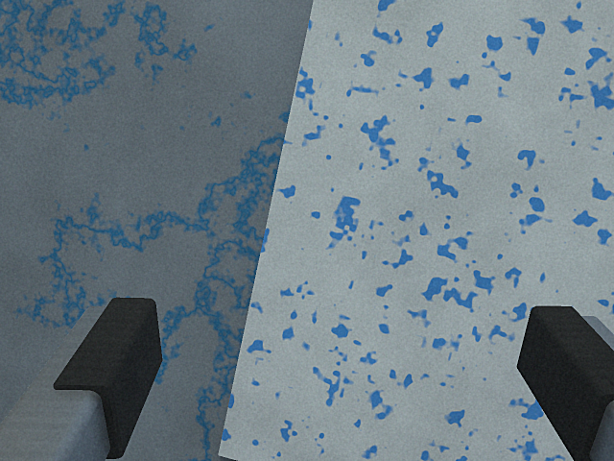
how far away is the spot at <20, 287> from the camera in this shot
I need it in centimetres. Answer in a sentence.
From the viewpoint of this photo, the spot at <20, 287> is 18.1 centimetres away.
Range to the spot at <208, 405> (centimetres)? Answer in a sentence.
Seen from the camera, the spot at <208, 405> lies at a depth of 17.7 centimetres.
how far is it the spot at <20, 287> to the spot at <274, 11>
I need it in centimetres. Answer in a sentence.
Between the spot at <20, 287> and the spot at <274, 11>, the distance is 13.8 centimetres.
In this picture, how far from the camera is the spot at <333, 405> (centimetres)? Answer in a sentence.
The spot at <333, 405> appears at a camera distance of 17.0 centimetres.
What's the camera depth reading for the spot at <180, 260> (centimetres)? Answer in a sentence.
The camera sees the spot at <180, 260> at a depth of 17.4 centimetres.
Please report the distance between the lens and the spot at <391, 154>. I need it in centimetres. Answer in a sentence.
From where the picture was taken, the spot at <391, 154> is about 16.0 centimetres away.
